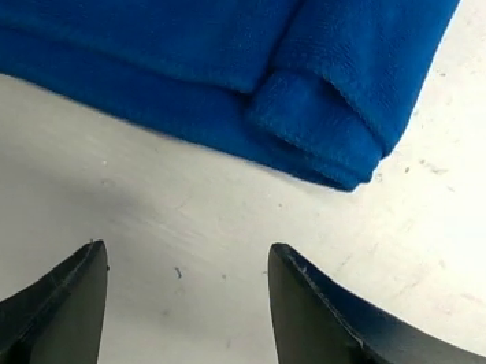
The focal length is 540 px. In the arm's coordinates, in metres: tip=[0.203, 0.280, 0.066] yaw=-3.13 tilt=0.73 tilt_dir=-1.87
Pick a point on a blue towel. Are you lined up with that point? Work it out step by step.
Blue towel: at (252, 6)
Going straight down, the gripper lands at: (148, 211)
Error right in the image ~ 0.032 m
Error up in the image ~ 0.073 m
Image right, in the arm's axes = (cos(yaw), sin(yaw)) = (cos(-3.13), sin(-3.13)) = (-1.000, -0.012)
Image up, in the arm's axes = (-sin(yaw), cos(yaw)) = (0.012, -1.000)
Move = error right * image right + error up * image up = 0.032 * (-1.000, -0.012) + 0.073 * (0.012, -1.000) = (-0.031, -0.073) m
New position = tip + move = (0.203, 0.280) + (-0.031, -0.073) = (0.172, 0.207) m
Distance to move = sqrt((-0.031)**2 + (-0.073)**2) = 0.079 m
Lined up (within 0.02 m)? 0.079 >= 0.02, so no
